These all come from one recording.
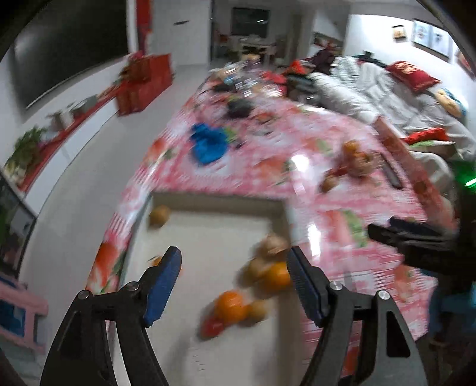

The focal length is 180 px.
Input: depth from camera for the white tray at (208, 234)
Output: 0.253m
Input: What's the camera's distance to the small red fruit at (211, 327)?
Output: 0.160m
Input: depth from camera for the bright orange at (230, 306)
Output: 0.163m
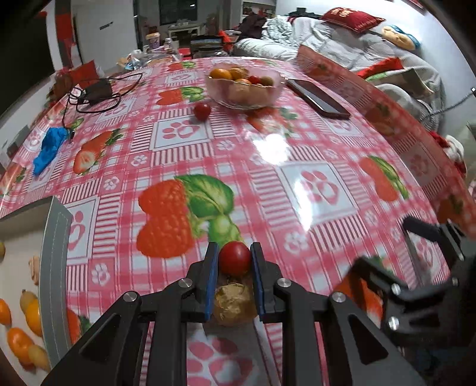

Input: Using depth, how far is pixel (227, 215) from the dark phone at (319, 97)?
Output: 0.306m
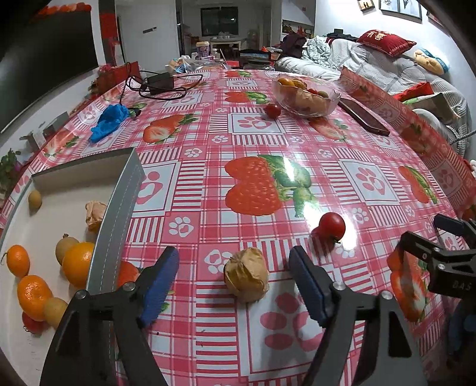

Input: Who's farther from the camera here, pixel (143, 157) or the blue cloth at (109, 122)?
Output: the blue cloth at (109, 122)
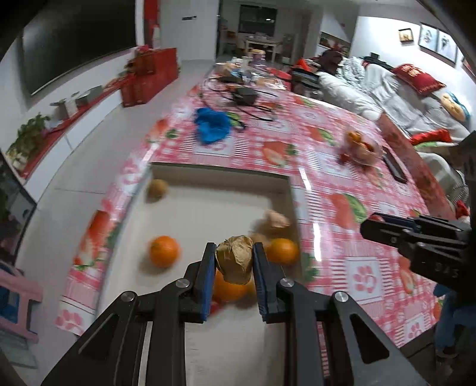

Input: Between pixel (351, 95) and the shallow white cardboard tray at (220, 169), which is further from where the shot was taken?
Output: pixel (351, 95)
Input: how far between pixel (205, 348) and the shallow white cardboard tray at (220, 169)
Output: 0.225m
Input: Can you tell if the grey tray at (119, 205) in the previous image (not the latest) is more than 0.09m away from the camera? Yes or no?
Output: yes
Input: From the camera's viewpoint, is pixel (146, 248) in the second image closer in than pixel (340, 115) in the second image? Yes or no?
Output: yes
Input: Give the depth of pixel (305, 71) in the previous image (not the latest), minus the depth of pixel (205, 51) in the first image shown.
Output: -1.784m
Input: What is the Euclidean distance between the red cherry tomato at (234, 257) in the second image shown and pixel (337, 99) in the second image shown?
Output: 0.409m
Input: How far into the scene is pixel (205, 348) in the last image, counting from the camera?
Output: 0.140m
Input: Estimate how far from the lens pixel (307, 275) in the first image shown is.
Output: 0.084m
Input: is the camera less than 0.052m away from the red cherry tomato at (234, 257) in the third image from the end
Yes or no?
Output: no
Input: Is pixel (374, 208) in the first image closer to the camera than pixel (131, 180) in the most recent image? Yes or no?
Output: no
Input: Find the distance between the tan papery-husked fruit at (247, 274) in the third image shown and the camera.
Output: 0.089m
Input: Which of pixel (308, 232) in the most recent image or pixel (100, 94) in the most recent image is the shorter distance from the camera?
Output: pixel (308, 232) in the most recent image
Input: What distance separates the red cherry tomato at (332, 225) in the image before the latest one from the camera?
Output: 0.113m
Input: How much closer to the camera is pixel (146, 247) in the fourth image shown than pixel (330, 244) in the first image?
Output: 0.052m
